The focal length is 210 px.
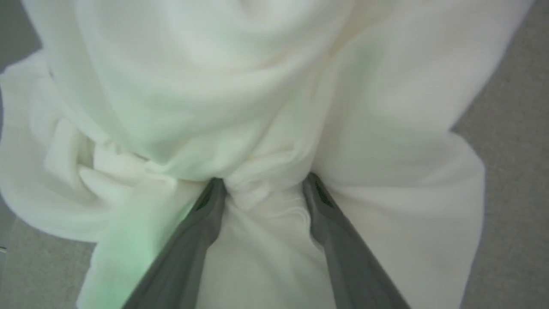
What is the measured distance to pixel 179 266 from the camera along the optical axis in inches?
2.33

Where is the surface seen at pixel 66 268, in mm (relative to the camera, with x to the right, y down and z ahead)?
(-105, 61, 101)

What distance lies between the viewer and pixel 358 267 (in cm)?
6.0

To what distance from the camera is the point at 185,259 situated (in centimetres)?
6.2

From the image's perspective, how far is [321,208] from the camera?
0.081 metres

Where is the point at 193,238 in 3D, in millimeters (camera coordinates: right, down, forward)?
(-26, 29, 69)

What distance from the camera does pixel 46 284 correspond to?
103 millimetres

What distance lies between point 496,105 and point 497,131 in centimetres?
1.3

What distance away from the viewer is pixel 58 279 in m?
0.101

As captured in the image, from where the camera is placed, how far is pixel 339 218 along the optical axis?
7.7 cm

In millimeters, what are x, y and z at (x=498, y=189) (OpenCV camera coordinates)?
(106, 19, 93)

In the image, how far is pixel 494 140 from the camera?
96 mm

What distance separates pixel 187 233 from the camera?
6.9 centimetres
